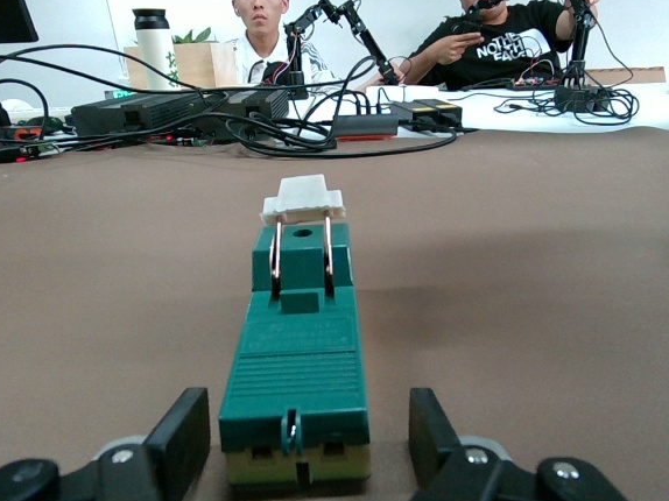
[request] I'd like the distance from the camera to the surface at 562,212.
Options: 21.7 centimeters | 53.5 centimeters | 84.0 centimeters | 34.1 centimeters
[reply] 34.1 centimeters
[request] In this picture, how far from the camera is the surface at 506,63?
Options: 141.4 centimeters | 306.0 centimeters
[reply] 141.4 centimeters
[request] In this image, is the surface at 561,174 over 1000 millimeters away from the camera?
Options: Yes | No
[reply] No
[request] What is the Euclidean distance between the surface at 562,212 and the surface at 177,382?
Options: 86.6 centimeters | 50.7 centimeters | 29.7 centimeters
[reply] 29.7 centimeters
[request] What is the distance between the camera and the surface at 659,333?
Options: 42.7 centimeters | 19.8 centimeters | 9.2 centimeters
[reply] 19.8 centimeters
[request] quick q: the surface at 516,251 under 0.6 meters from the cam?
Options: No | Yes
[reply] Yes
